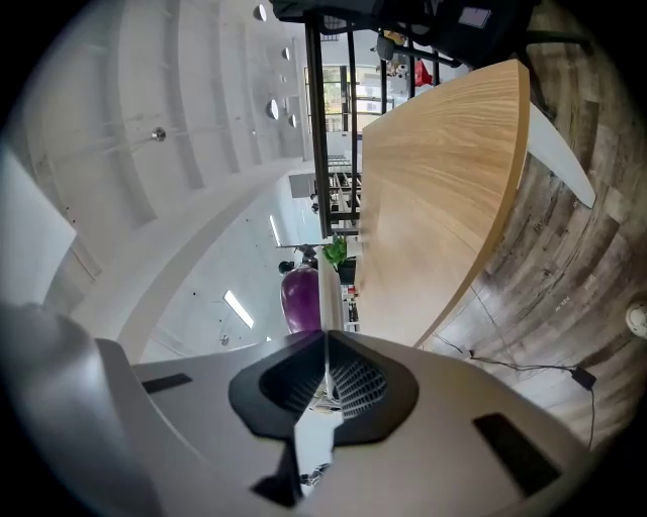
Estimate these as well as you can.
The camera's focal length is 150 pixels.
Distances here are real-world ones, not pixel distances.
Operator: Distance from the point at (440, 243) to the point at (251, 135)? Roughly is fine.
Robot: 6.33 m.
Operator: Find the distance between the point at (189, 261) and the camera. Roughly is fine.
Robot: 1.00 m.
Operator: Okay, the point at (251, 135) versus the point at (435, 308): which one's closer to the camera?
Robot: The point at (435, 308).
Operator: Distance, the point at (332, 232) to the point at (255, 306)? Roughly is fine.
Robot: 4.52 m.
